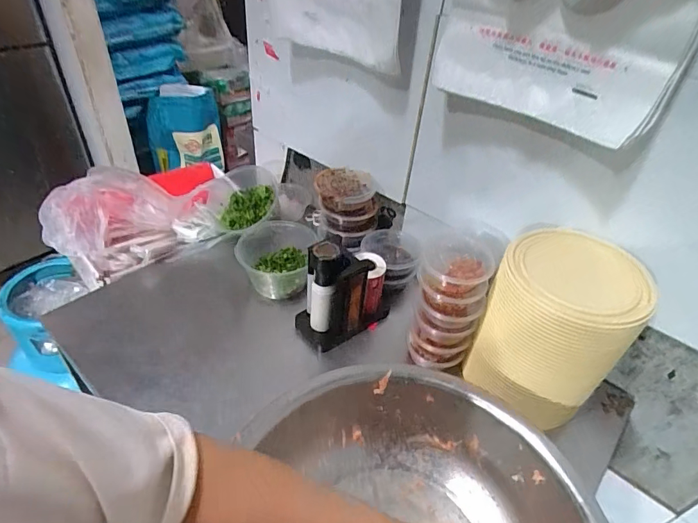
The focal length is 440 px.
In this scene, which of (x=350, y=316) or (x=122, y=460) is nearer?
(x=122, y=460)

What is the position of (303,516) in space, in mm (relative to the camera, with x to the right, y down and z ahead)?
(-36, 205, 351)

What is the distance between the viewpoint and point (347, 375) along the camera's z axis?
0.519 meters

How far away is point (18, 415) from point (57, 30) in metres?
1.636

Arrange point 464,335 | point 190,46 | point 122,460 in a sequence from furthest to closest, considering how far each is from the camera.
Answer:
point 190,46 → point 464,335 → point 122,460

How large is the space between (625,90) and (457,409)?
0.401 metres

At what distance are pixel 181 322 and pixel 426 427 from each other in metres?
0.422

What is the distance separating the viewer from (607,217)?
559 millimetres

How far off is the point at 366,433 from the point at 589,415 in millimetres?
352

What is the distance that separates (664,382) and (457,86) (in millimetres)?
500

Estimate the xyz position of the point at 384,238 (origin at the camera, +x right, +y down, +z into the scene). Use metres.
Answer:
(0.064, -0.041, 0.786)

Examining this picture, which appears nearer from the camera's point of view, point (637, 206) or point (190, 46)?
point (637, 206)

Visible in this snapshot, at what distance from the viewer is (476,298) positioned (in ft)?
1.795

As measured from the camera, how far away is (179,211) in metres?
0.863

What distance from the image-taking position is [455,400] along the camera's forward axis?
0.522 metres

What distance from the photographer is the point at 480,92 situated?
1.836 feet

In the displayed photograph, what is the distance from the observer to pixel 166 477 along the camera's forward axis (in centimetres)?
28.7

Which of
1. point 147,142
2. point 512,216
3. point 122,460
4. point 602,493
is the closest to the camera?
point 122,460

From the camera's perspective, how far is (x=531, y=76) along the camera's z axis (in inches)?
20.67

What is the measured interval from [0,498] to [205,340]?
511 millimetres

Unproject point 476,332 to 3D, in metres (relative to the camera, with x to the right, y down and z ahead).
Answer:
(0.171, 0.095, 0.589)

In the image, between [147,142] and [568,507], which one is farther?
[147,142]

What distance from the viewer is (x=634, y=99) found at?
18.07 inches
